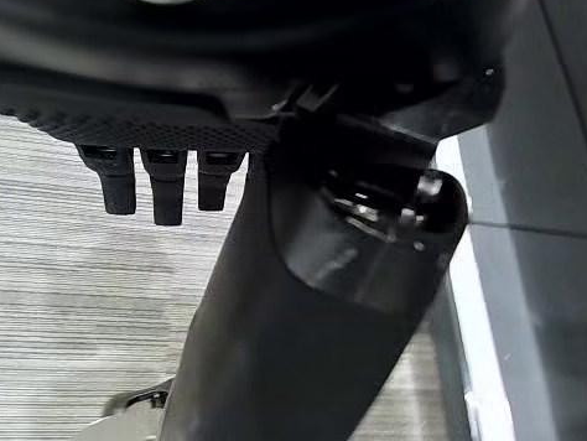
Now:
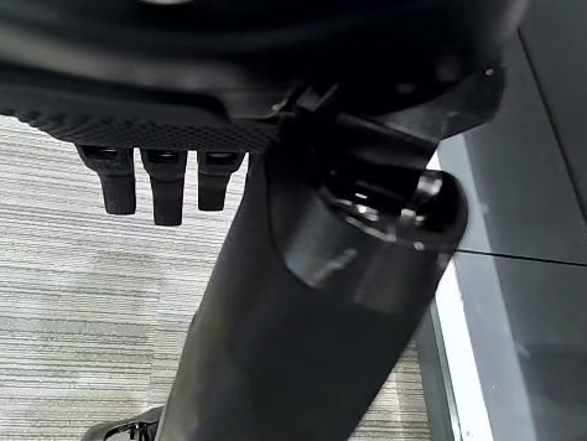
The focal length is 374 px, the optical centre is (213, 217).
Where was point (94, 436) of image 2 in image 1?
[116, 405]
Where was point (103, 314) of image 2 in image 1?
[119, 288]
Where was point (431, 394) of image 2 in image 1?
[444, 364]
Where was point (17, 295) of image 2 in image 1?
[35, 270]
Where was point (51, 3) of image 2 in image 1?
on the gripper
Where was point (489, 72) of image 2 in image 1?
on the gripper
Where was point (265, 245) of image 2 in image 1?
on the gripper
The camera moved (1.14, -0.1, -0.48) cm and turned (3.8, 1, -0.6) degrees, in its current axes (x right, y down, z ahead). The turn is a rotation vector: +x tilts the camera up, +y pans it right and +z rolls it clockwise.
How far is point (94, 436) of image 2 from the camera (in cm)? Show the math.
Same point in image 1: (116, 405)
Lens distortion: small
With the camera's turn undone = (116, 405) rotated by (-3.8, -1, 0.6) degrees = (103, 437)
Parallax in x = 103 - 94 = 9 px, too small to triangulate
Depth by eye: about 52.6 cm
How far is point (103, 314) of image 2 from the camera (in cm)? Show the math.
Same point in image 1: (119, 288)
Lens distortion: small
With the camera's turn undone = (119, 288) rotated by (-3.8, -1, 0.6) degrees = (110, 313)
Parallax in x = 110 - 103 = 7 px, too small to triangulate
Depth by eye: about 56.6 cm
